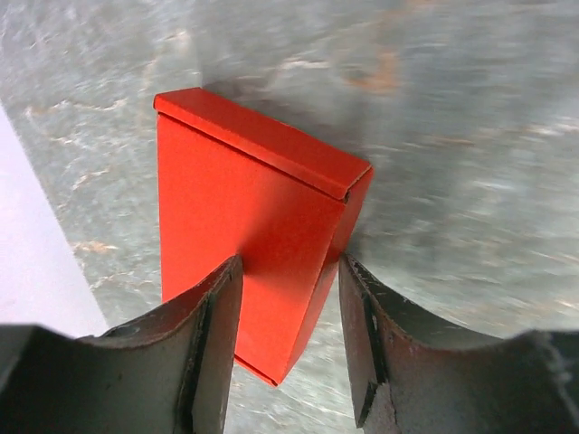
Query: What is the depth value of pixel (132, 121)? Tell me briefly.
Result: Depth: 18 centimeters.
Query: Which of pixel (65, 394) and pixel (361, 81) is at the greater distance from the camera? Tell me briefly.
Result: Pixel (361, 81).
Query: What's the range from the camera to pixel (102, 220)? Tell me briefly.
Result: The depth is 25 centimeters.
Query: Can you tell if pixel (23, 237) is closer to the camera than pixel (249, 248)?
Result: No
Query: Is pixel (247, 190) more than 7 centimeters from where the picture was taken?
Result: Yes
